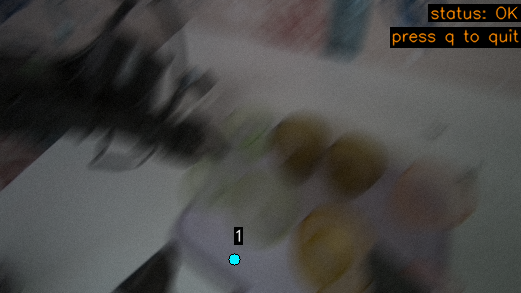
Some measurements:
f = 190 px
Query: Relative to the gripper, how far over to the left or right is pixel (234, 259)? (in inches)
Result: 2.1 inches left
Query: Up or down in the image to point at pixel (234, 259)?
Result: down
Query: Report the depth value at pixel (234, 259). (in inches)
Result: 11.8 inches
